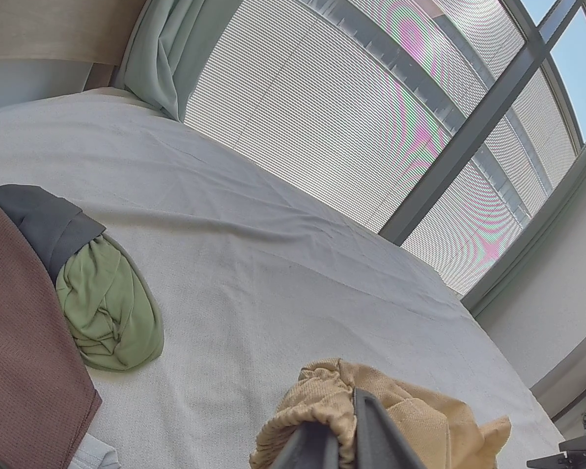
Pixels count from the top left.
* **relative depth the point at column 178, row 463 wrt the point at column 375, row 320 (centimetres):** -36.5
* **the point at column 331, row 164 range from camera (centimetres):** 125.8
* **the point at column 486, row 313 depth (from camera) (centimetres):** 156.6
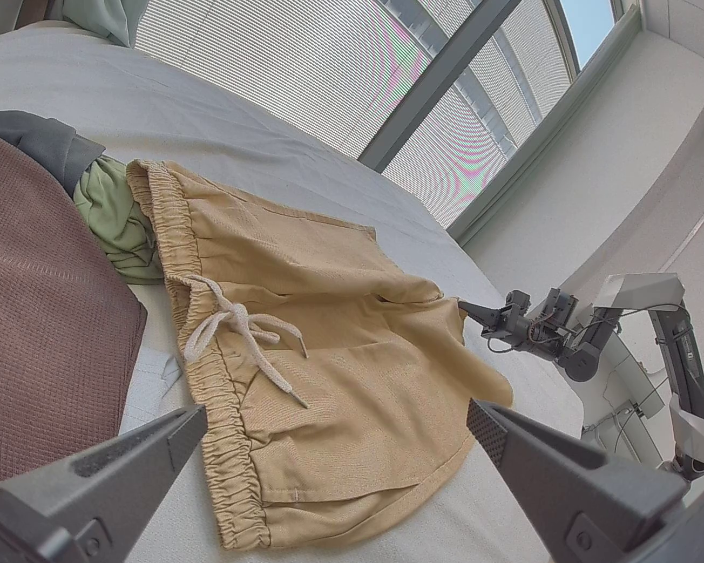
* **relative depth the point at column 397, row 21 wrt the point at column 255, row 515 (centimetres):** 84.5
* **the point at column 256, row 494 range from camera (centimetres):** 14.1
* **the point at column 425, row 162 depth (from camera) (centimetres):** 159.6
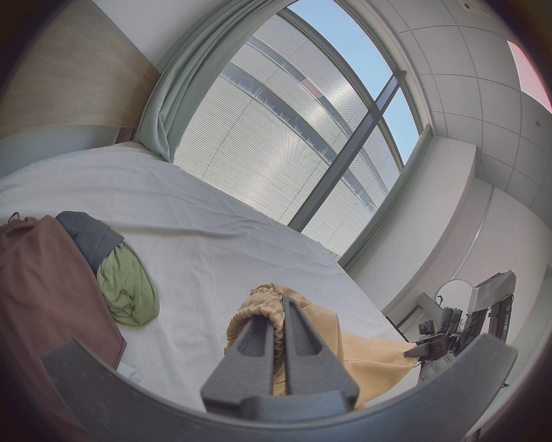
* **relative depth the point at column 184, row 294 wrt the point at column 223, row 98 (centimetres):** -56.7
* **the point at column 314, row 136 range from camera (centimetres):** 123.0
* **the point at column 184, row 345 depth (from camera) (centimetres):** 17.5
